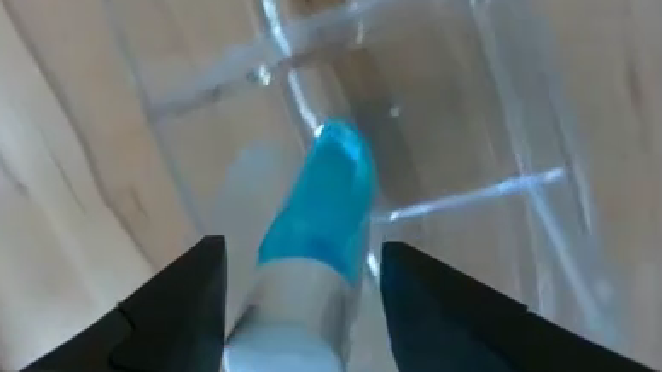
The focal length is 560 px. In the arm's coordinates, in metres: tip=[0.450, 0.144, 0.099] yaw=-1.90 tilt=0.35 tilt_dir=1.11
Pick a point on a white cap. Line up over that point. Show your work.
White cap: pixel (289, 369)
Where the gripper would land: (304, 262)
Error right in the image ≈ 0.005 m (measured parallel to the ground, though from here the point appears left of the landing spot)
Error up in the image ≈ -0.003 m
Image right, in the arm's axes = (cos(yaw), sin(yaw)) = (cos(-1.90), sin(-1.90)) = (-0.323, -0.946)
Image up, in the arm's axes = (-sin(yaw), cos(yaw)) = (0.946, -0.323)
Move = error right · image right + error up · image up = 0.005 · (-0.323, -0.946) + (-0.003) · (0.946, -0.323) = (-0.004, -0.004) m
Target = tip + move = (0.450, 0.144) + (-0.004, -0.004) = (0.446, 0.140) m
Length of the move = √((-0.004)² + (-0.004)²) = 0.006 m
Lined up before moving (within 0.02 m)? 0.006 < 0.02, so yes
